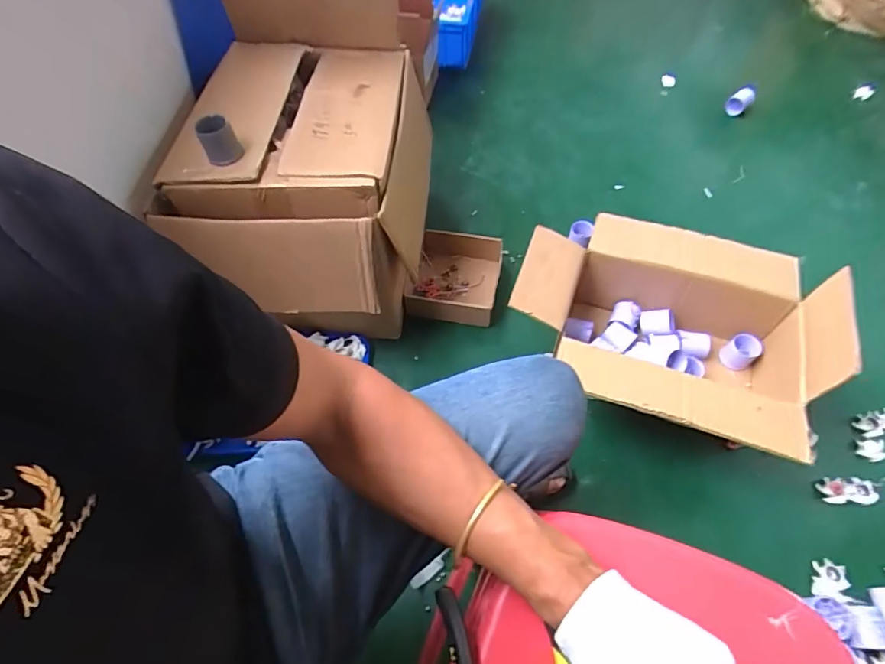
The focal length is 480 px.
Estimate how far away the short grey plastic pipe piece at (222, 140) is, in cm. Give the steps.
Endpoints: (206, 115), (231, 164)
Actual size ≈ 8.2 cm
Size in pixels = sqrt((231 - 206)^2 + (164 - 115)^2) = 55 px
Distance from the camera = focal length * actual size / size in pixels = 480 * 8.2 / 55 = 71.6 cm
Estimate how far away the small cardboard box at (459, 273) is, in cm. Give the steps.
Endpoints: (405, 288), (494, 302)
Actual size ≈ 20.0 cm
Size in pixels = sqrt((494 - 405)^2 + (302 - 288)^2) = 90 px
Distance from the camera = focal length * actual size / size in pixels = 480 * 20.0 / 90 = 106.7 cm
